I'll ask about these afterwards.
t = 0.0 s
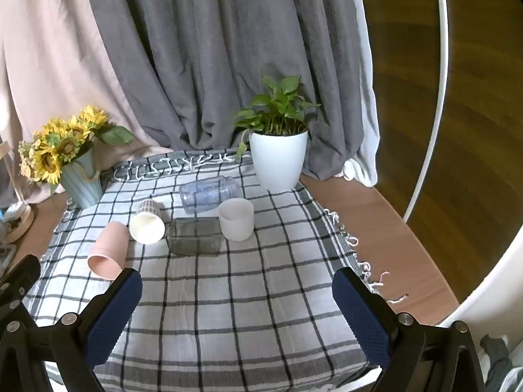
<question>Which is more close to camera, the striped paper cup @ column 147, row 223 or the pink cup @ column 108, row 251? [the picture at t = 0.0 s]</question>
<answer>pink cup</answer>
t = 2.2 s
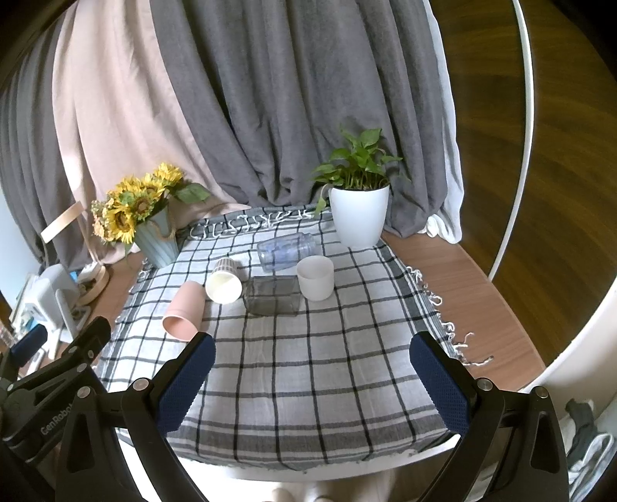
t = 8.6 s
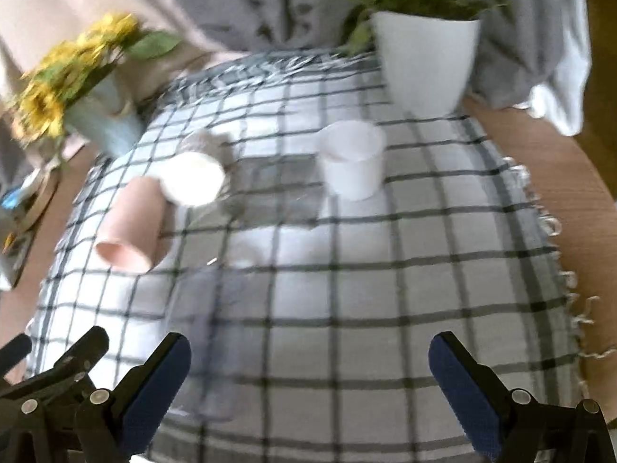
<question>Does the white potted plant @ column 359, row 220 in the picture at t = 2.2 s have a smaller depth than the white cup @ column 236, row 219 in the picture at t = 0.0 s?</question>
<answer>Nope.</answer>
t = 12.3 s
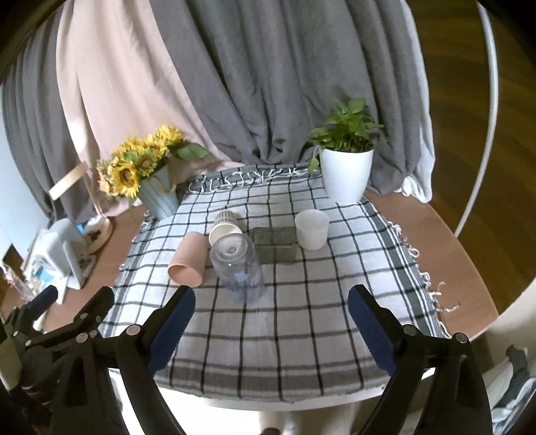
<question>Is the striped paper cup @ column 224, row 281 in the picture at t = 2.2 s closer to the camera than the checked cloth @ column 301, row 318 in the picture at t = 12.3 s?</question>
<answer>Nope.</answer>
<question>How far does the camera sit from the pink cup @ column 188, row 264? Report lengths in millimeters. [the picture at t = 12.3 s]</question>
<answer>362</answer>
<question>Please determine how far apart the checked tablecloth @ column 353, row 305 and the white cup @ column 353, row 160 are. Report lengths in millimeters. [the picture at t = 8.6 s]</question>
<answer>128</answer>
